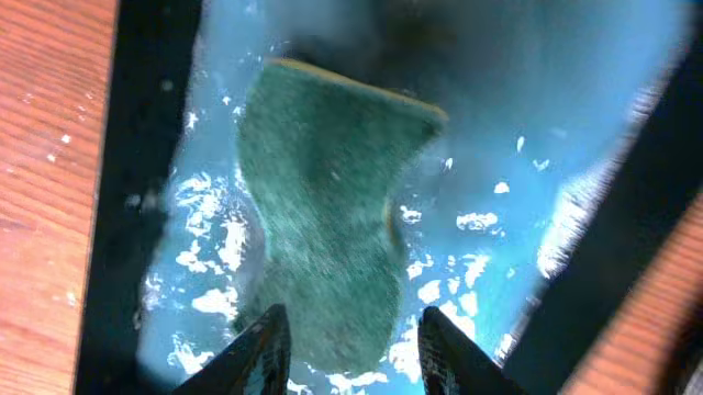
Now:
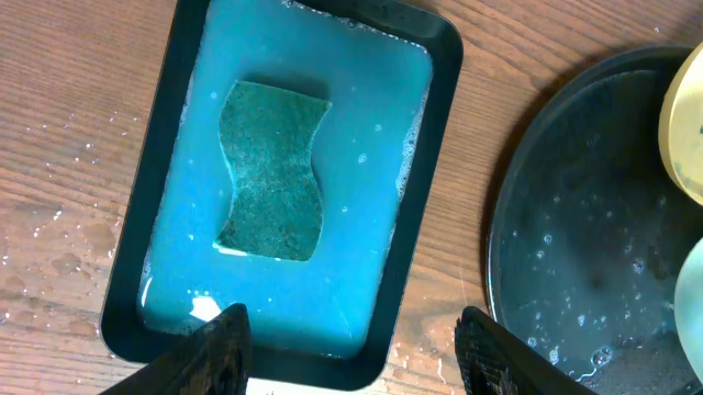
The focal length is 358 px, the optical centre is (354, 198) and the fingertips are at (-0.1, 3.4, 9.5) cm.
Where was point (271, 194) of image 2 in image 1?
[316, 277]
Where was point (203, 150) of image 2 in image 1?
[214, 175]
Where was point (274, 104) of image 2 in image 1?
[332, 120]
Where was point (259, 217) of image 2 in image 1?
[298, 307]
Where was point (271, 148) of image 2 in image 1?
[321, 202]
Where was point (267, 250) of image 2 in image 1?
[307, 354]
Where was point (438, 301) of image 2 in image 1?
out of view
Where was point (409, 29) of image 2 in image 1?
out of view
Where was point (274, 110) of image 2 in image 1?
[331, 131]
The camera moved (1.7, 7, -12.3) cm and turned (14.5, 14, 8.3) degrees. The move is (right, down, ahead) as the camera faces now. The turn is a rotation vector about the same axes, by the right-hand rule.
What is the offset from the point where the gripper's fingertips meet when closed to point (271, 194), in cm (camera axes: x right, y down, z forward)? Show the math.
In image 1: (316, 277)
Lens distortion: small
With the camera's turn undone = (316, 277) rotated by (-14.5, -14, -8.3) degrees = (236, 401)
Disparity in y = 401 - 194 = 207 px
Pixels from centre = 401 - 198 = 203 px
Depth = (focal length * move down - pixels from centre * move ahead) / disparity = (358 * 7 - 203 * (-12.3)) / 207 = (2506 - (-2496.9)) / 207 = 5002.9 / 207 = 24.2 cm
Right of the camera = (x - centre x) * depth / focal length = (271 - 354) * 24.2 / 358 = -5.6 cm
Down from the camera = (y - centre y) * depth / focal length = (194 - 198) * 24.2 / 358 = -0.3 cm
From the fingertips = (right, down, depth) - fingertips = (-5.6, -0.3, 24.2) - (-0.1, 3.4, 9.5) = (-5.5, -3.7, 14.7) cm
Would closing now pinch that exact spot? no
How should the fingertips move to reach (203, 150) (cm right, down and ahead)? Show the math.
In image 1: (214, 175)
Lens distortion: small
With the camera's turn undone = (214, 175) rotated by (-14.5, -14, -8.3) degrees = (99, 301)
Disparity in y = 301 - 150 = 151 px
Pixels from centre = 301 - 198 = 103 px
Depth = (focal length * move down - pixels from centre * move ahead) / disparity = (358 * 7 - 103 * (-12.3)) / 151 = (2506 - (-1266.9)) / 151 = 3772.9 / 151 = 25.0 cm
Right of the camera = (x - centre x) * depth / focal length = (203 - 354) * 25.0 / 358 = -10.5 cm
Down from the camera = (y - centre y) * depth / focal length = (150 - 198) * 25.0 / 358 = -3.4 cm
From the fingertips = (right, down, depth) - fingertips = (-10.5, -3.4, 25.0) - (-0.1, 3.4, 9.5) = (-10.4, -6.8, 15.5) cm
Would closing now pinch that exact spot? no
